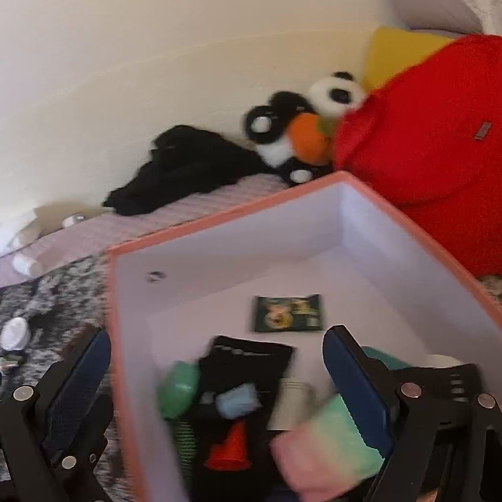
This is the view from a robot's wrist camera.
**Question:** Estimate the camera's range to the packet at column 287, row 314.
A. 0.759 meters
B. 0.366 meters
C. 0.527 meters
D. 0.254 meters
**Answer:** B

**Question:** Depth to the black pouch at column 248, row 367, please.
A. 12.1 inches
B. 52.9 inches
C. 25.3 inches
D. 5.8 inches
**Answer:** A

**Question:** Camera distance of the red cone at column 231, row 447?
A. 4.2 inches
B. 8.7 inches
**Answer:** B

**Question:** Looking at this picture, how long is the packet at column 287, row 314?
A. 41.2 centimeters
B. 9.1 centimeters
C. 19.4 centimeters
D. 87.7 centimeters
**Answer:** B

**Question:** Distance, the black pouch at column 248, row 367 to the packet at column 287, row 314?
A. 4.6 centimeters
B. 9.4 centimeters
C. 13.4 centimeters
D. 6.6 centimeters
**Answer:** B

